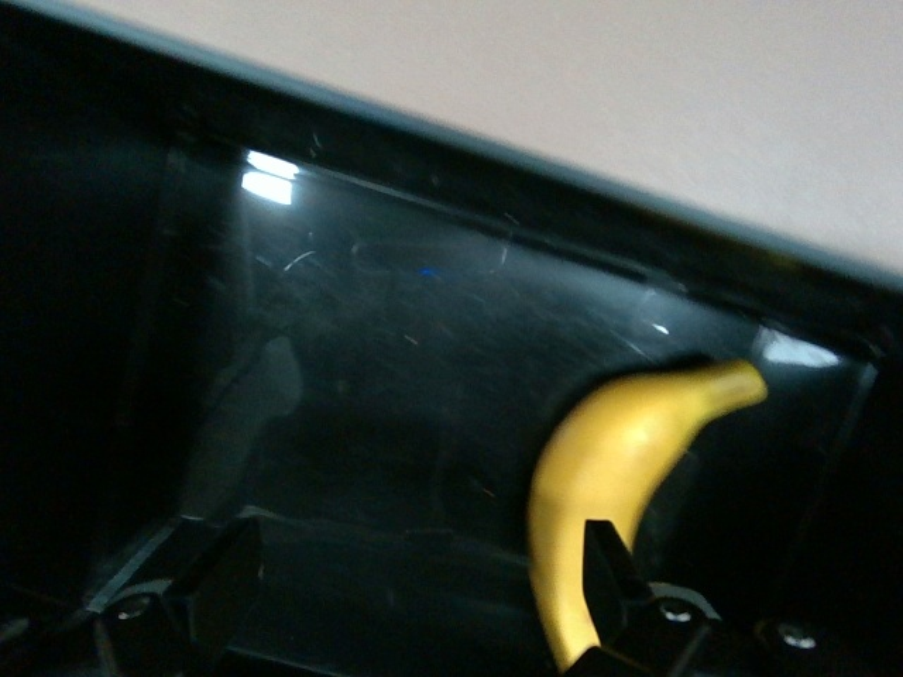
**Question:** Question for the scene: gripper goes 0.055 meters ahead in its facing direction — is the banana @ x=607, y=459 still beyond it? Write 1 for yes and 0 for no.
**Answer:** 0

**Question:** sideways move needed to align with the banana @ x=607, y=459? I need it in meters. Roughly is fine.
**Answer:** Roughly 0.07 meters right.

